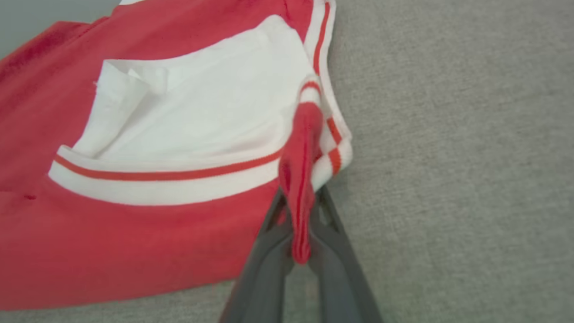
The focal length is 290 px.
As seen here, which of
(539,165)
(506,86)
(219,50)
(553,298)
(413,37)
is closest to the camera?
(553,298)

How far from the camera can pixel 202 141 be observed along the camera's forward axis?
143mm

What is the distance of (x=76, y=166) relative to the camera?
5.40 inches

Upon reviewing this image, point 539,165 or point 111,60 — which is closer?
point 539,165

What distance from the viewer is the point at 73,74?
0.673 ft

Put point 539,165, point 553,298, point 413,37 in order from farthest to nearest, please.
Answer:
point 413,37 → point 539,165 → point 553,298

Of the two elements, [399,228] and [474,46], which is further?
[474,46]

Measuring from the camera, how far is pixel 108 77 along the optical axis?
0.520ft

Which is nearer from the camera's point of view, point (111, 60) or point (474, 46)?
point (474, 46)

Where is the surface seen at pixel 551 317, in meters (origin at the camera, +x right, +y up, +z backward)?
(0.089, -0.052, -0.086)

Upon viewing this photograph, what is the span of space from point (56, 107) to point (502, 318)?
254 millimetres

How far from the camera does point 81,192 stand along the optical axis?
0.443ft

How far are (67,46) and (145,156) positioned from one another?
5.76 inches

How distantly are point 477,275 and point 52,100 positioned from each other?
0.832 ft

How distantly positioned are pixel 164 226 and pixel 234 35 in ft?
0.407

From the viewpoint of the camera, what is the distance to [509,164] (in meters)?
0.112

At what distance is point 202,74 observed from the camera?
0.171 metres

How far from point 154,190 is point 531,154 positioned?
0.161 m

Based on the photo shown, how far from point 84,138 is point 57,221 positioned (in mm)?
44

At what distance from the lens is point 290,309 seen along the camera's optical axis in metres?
0.106

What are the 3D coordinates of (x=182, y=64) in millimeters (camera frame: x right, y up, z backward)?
(-63, 59, -181)

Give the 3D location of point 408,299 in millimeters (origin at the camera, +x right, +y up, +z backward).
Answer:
(43, -49, -99)

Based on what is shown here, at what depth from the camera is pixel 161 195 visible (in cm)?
13.0
